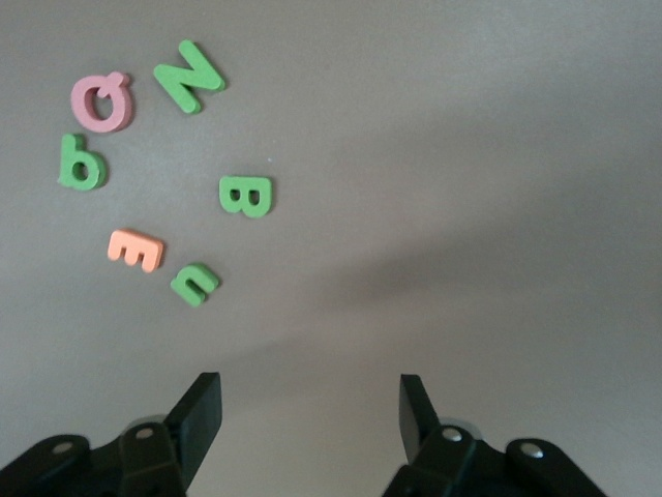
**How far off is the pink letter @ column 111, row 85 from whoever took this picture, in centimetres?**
About 23.4 cm.

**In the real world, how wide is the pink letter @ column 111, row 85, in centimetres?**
About 3.5 cm.

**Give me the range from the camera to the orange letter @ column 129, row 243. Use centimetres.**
About 25.8 cm.

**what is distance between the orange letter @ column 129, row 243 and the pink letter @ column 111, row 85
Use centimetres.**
About 9.6 cm.

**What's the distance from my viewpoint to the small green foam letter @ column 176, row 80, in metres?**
About 0.233 m.

